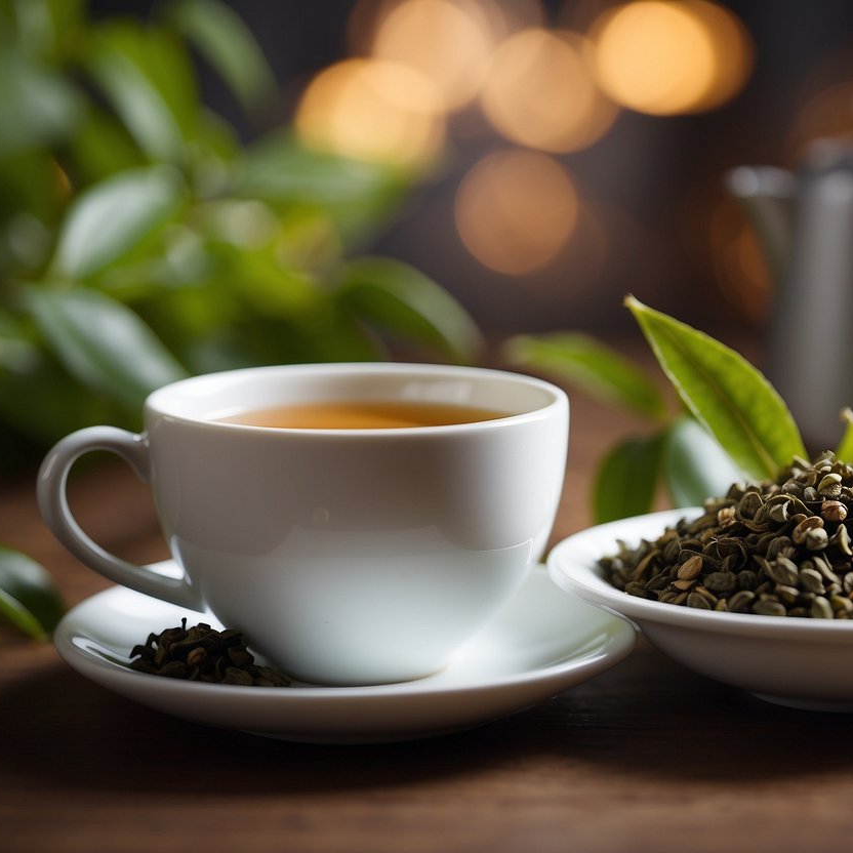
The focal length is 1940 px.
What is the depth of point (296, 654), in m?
0.520
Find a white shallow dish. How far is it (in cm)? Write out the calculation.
Position in the image: (358, 713)
Edge pixels: (75, 667), (632, 648)
Size in pixels = √((632 − 75)² + (667 − 648)²) = 557 px
Physical size ≈ 14.0 cm
Distance = focal length × physical size / size in pixels = 1940 × 14.0 / 557 = 48.8 cm
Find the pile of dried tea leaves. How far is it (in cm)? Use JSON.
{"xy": [835, 554], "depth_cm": 50.8}
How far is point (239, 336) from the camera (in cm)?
83.9
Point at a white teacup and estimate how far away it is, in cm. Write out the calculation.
Position in the image: (335, 510)
Edge pixels: (41, 510), (552, 510)
Size in pixels = 552 − 41 = 511 px
Physical size ≈ 13.4 cm
Distance = focal length × physical size / size in pixels = 1940 × 13.4 / 511 = 50.9 cm
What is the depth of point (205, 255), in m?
0.795
